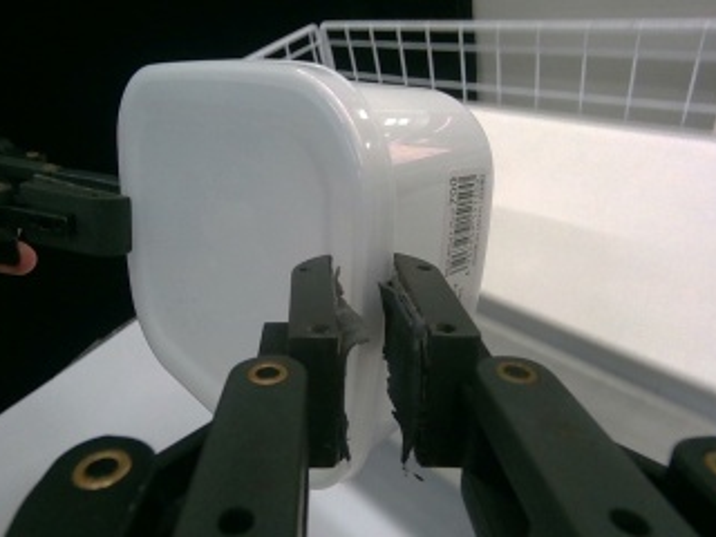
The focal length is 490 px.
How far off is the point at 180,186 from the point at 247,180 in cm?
3.9

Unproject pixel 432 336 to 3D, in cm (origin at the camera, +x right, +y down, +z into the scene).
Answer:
(1.1, 1.1, 7.7)

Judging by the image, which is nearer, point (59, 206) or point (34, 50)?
point (59, 206)

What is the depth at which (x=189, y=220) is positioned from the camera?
0.581ft

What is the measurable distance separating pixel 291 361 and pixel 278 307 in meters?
0.088

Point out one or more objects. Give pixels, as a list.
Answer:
- barcode sticker (464, 222)

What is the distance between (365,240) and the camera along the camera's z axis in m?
0.110

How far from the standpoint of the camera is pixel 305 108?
0.379 feet

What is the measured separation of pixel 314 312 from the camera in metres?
0.084

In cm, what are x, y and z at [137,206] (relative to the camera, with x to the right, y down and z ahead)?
(-9.1, -2.5, 19.4)

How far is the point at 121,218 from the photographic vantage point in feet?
0.597

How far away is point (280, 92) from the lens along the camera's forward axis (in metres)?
0.122

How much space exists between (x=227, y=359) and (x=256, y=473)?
0.463 feet

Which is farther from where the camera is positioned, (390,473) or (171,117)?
(390,473)

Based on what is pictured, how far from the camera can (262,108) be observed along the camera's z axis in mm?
132

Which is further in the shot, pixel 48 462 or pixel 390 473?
pixel 48 462

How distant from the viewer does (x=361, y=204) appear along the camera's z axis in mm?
107
